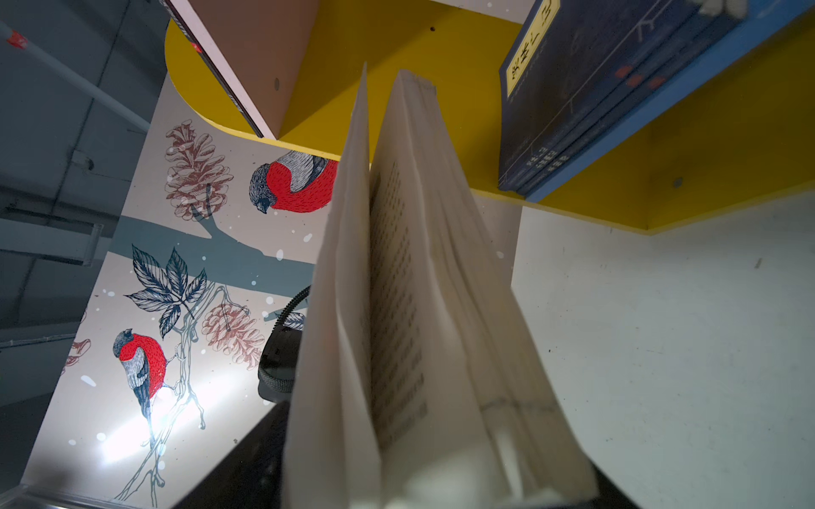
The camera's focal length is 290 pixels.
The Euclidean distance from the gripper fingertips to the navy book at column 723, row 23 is 19 cm.
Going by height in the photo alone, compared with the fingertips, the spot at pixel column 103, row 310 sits higher.
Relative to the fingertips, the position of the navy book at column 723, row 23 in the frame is higher.
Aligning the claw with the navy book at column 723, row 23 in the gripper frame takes 13 cm to the right and 11 cm up.
